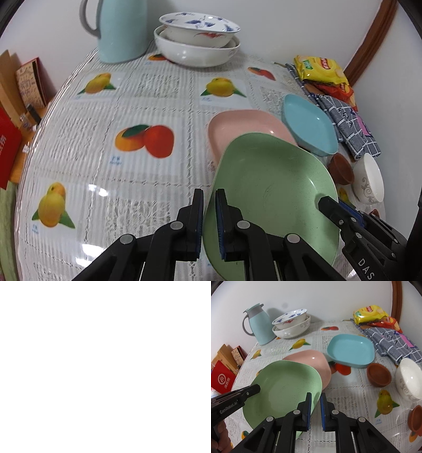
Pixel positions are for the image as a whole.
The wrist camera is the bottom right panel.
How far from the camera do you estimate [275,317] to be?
44.0 cm

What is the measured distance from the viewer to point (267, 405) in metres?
0.137

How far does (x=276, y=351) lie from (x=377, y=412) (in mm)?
402

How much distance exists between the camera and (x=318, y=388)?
0.133m

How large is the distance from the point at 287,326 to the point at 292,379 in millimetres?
262

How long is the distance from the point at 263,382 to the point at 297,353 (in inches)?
5.32

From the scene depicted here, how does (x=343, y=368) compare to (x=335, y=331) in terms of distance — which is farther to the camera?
(x=335, y=331)

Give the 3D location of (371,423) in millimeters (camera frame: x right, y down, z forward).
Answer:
(116, 114, 125)

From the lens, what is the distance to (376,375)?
0.186m

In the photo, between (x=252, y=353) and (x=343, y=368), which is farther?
(x=252, y=353)

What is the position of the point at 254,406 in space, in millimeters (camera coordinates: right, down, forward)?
(-123, 74, 125)

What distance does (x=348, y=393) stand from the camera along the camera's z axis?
182 mm

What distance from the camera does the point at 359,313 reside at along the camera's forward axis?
1.079 ft

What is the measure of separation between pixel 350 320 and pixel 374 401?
1.474ft

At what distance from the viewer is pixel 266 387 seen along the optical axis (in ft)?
0.519

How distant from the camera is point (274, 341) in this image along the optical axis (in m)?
0.406

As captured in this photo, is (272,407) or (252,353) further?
(252,353)
